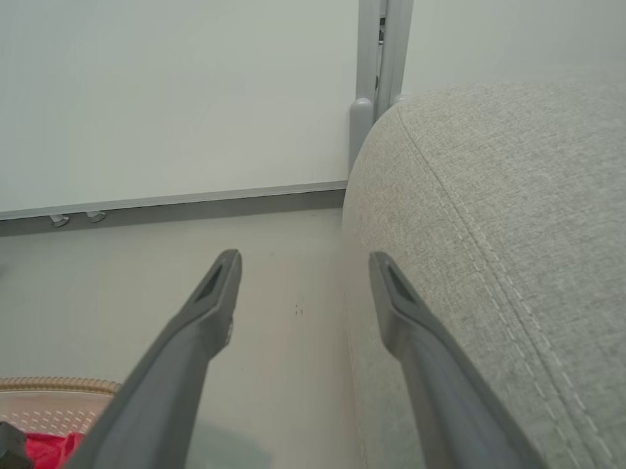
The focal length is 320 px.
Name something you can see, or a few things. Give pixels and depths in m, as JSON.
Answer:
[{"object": "seat", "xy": [561, 228], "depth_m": 0.132}]

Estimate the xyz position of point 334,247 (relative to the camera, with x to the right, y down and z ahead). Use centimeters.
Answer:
(4.0, 2.5, 60.8)

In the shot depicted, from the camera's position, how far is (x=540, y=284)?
4.83 inches

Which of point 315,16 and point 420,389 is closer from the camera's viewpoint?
point 420,389

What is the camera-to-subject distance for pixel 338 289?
530 mm

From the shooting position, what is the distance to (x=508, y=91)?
0.733ft

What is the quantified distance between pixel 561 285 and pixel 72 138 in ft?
2.262

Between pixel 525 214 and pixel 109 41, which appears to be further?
pixel 109 41

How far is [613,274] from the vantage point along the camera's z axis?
112 millimetres

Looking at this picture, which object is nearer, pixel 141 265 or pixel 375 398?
pixel 375 398

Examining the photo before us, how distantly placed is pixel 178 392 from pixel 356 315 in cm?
19.8

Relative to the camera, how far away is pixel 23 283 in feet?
1.871

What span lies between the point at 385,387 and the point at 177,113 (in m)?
0.524

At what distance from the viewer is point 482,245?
0.146m

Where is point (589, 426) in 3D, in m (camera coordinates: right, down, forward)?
(0.079, 0.055, 0.091)

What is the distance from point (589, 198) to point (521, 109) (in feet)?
0.291

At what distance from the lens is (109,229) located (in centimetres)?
68.1

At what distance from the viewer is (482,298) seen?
0.133 meters
